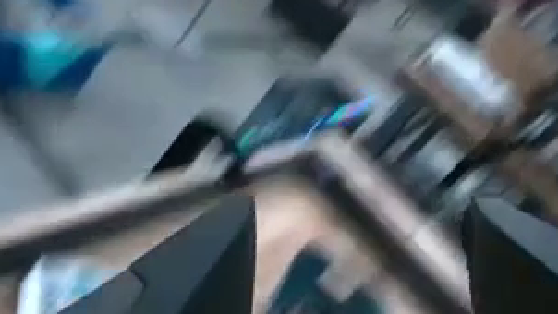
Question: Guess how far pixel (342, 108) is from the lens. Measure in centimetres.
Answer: I'd say 210.7 cm.

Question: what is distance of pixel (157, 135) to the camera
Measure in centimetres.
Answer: Close to 234.5 cm.

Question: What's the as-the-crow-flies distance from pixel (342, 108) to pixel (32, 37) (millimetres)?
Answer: Best guess: 1043 mm.

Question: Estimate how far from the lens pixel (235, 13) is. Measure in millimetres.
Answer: It's 3972 mm away.

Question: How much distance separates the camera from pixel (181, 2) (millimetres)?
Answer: Maybe 3545 mm.

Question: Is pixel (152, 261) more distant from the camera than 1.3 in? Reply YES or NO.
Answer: YES

